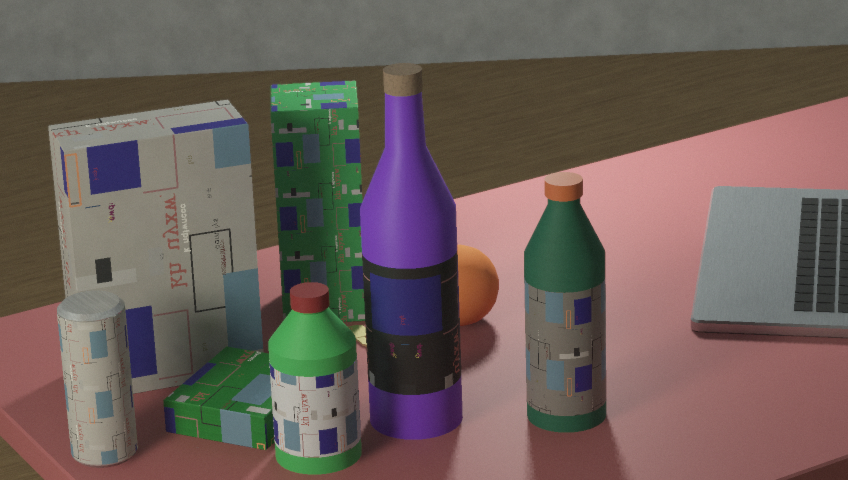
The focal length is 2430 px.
When the point at (646, 228) and the bottle @ (565, 313) are compared by camera distance, the farther is the point at (646, 228).
The box @ (225, 401) sits 196 centimeters from the camera.
The distance from the camera to the point at (752, 245) is 226 centimeters.
The point at (92, 409) sits 190 centimeters from the camera.
Relative to the camera, the point at (481, 275) sits at a depth of 212 centimeters.
The scene depth at the point at (574, 427) is 195 centimeters.
The distance from the bottle @ (565, 313) to the box @ (225, 401) is 28 centimeters.
